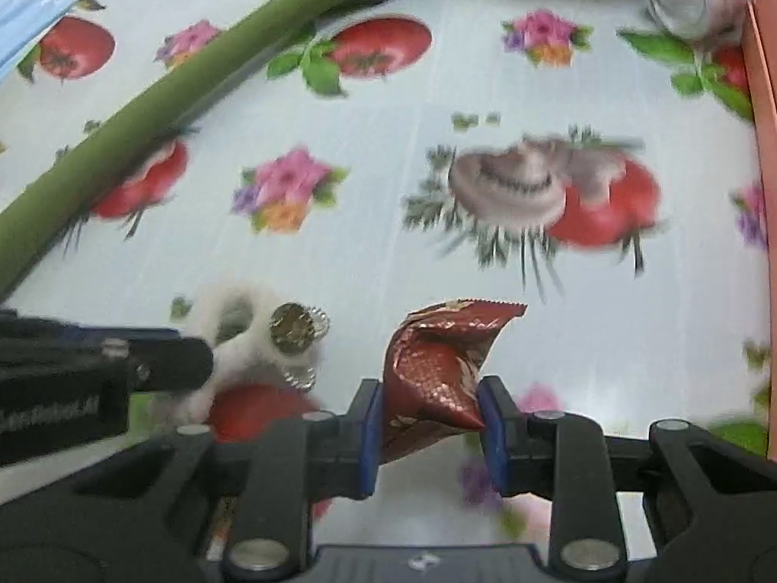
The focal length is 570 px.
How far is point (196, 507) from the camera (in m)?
0.077
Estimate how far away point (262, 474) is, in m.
0.082
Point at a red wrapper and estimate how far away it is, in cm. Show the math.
Position in the image: (436, 350)
Endpoints: (411, 452), (467, 300)
Size in pixels = sqrt((467 - 411)**2 + (452 - 300)**2) = 162 px
Physical size ~ 4.7 cm
Depth = focal length * physical size / size in pixels = 570 * 4.7 / 162 = 16.5 cm
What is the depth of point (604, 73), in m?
0.312
